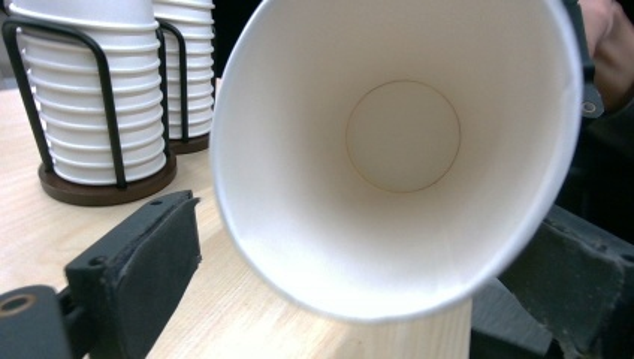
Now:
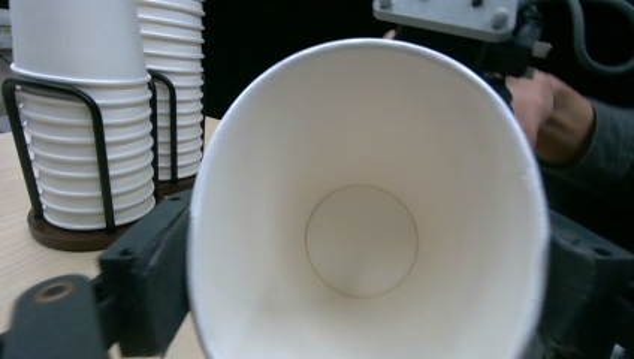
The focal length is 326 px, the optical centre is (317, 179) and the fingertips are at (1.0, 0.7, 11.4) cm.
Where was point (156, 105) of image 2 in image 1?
[165, 57]
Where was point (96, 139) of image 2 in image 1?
[103, 89]
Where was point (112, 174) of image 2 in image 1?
[121, 127]
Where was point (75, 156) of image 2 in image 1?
[82, 107]
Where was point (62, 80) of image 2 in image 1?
[64, 21]
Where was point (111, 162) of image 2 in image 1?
[119, 114]
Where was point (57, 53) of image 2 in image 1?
out of view
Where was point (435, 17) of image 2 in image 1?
out of view
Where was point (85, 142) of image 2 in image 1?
[92, 92]
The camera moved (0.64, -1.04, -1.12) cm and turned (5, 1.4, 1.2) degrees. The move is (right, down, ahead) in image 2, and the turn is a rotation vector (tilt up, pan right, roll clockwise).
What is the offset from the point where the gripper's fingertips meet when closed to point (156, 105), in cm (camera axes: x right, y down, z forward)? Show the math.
In image 1: (165, 57)
Lens distortion: small
Corrected for the turn = (165, 57) rotated by (-5, -1.4, -1.2) degrees = (157, 90)
Parallax in y = 90 - 105 = -15 px
Pixels from centre = 90 - 179 = -89 px
Depth = (focal length * move down - pixels from centre * move ahead) / parallax = (326 * (-1.04) - (-89) * (-1.12)) / (-15) = (-339.04 - 99.68) / (-15) = -438.72 / (-15) = 29.2 cm
Right of the camera: about -14.6 cm
Down from the camera: about -6.8 cm
From the fingertips = (right, down, depth) - fingertips = (-14.6, -6.8, 29.2) - (1.0, 0.7, 11.4) = (-15.6, -7.5, 17.8) cm
Between the fingers? no
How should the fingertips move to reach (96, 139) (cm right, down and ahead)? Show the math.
In image 1: (103, 89)
Lens distortion: small
Corrected for the turn = (103, 89) rotated by (-5, -1.4, -1.2) degrees = (94, 122)
Parallax in y = 122 - 139 = -17 px
Pixels from centre = 122 - 179 = -57 px
Depth = (focal length * move down - pixels from centre * move ahead) / parallax = (326 * (-1.04) - (-57) * (-1.12)) / (-17) = (-339.04 - 63.84) / (-17) = -402.88 / (-17) = 23.7 cm
Right of the camera: about -16.2 cm
Down from the camera: about -3.0 cm
From the fingertips = (right, down, depth) - fingertips = (-16.2, -3.0, 23.7) - (1.0, 0.7, 11.4) = (-17.2, -3.7, 12.3) cm
Between the fingers? no
